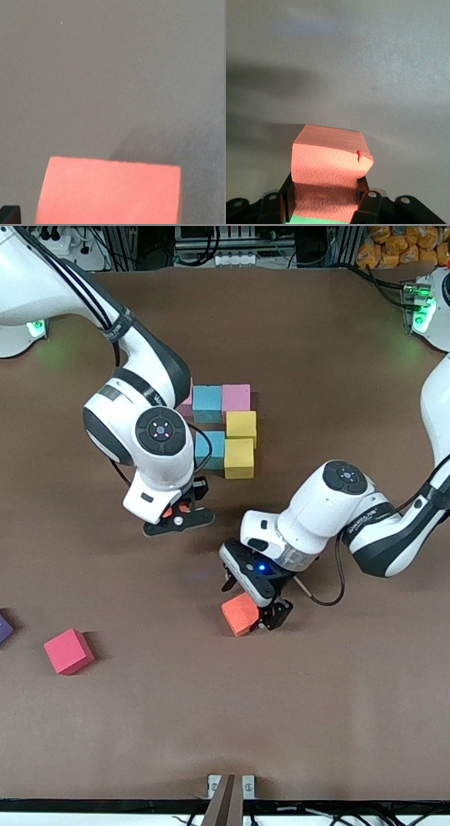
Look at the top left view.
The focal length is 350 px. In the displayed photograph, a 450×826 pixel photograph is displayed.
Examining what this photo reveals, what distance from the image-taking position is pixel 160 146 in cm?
21.5

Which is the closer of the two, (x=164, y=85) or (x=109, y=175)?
(x=109, y=175)

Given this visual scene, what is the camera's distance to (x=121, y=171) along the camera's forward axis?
0.493 ft

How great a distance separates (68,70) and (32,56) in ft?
0.107

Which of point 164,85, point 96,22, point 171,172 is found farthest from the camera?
point 96,22

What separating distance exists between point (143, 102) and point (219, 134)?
0.053 meters

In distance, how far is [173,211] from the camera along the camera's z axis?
0.456 ft

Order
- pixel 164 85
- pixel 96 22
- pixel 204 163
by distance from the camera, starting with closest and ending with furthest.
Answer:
1. pixel 204 163
2. pixel 164 85
3. pixel 96 22

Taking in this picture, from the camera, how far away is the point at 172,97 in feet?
0.747

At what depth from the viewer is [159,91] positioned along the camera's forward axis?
231mm

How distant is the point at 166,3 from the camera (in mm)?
263

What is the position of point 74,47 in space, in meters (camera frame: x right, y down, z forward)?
(-0.027, -0.049, 0.262)

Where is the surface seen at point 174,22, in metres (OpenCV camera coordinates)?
(0.047, -0.068, 0.254)

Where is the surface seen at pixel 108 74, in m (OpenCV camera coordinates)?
(-0.002, -0.026, 0.245)

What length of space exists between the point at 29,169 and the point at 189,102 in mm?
111

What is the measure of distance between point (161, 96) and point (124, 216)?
10.6 centimetres

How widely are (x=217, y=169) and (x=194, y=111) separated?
4.0 cm

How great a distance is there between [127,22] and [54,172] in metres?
0.146

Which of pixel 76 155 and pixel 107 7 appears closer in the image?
pixel 76 155

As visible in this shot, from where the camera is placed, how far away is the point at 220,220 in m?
0.189

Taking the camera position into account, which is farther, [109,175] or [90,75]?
[90,75]

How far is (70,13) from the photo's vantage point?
10.91 inches

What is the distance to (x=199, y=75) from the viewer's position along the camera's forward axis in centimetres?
23.1
